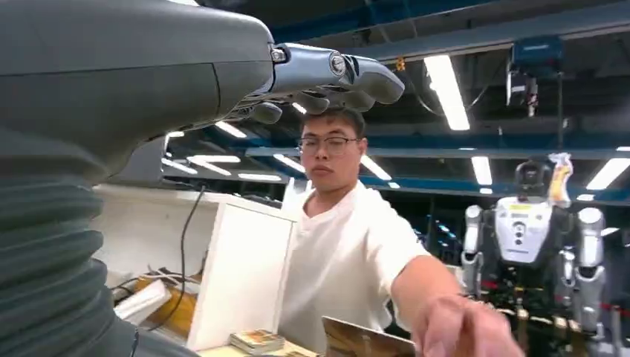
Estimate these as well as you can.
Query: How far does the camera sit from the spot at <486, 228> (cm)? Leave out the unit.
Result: 194.2
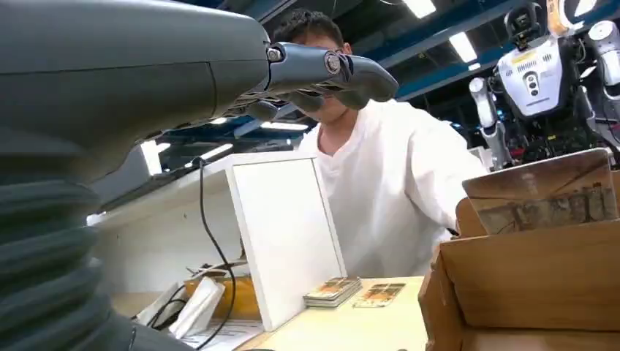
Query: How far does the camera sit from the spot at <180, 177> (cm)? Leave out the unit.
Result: 51.8
